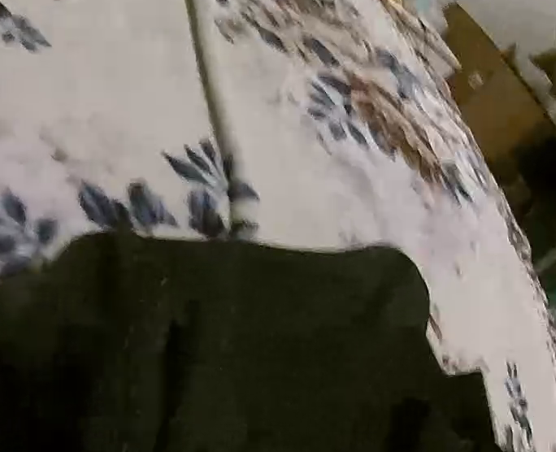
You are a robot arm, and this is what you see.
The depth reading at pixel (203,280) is 7.4 inches.
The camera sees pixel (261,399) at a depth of 7.2 inches.
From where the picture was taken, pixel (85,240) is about 6.7 inches away.
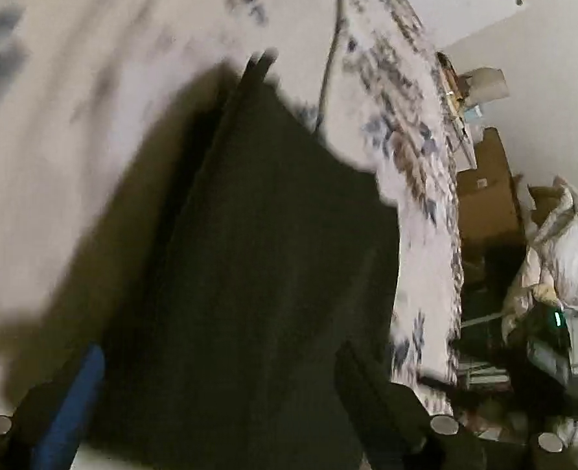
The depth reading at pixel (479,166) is 68.4 inches.
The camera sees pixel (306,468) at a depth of 10.9 inches.
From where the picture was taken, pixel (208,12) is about 12.0 inches away.
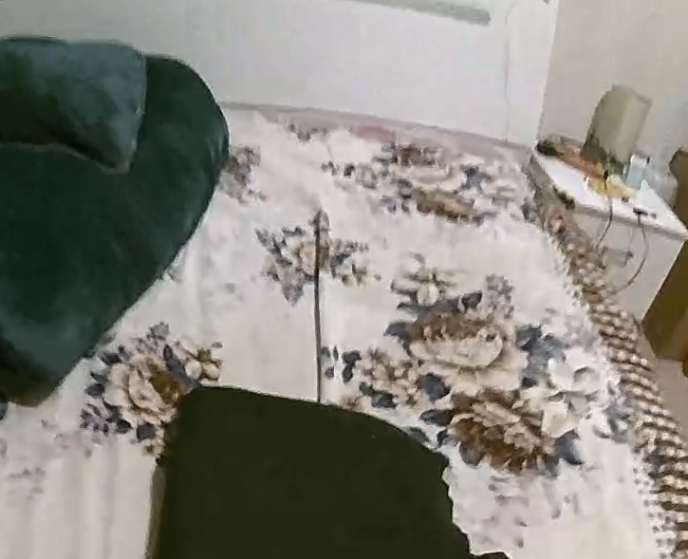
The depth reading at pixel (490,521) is 23.4 inches.
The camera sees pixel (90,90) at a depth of 33.2 inches.
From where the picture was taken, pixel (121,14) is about 50.4 inches away.
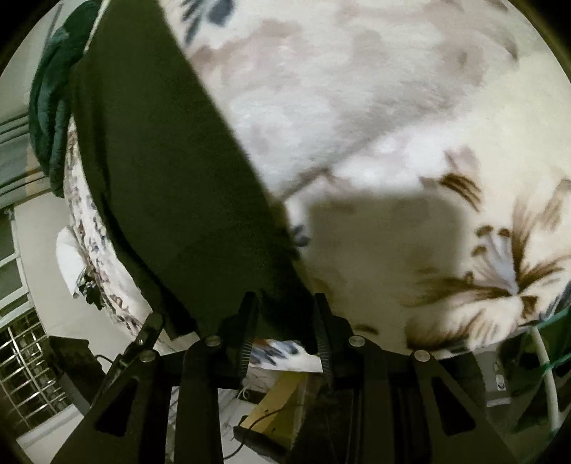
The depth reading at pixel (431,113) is 2.3 inches.
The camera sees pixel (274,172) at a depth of 3.9 inches.
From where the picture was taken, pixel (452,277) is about 3.1 inches away.
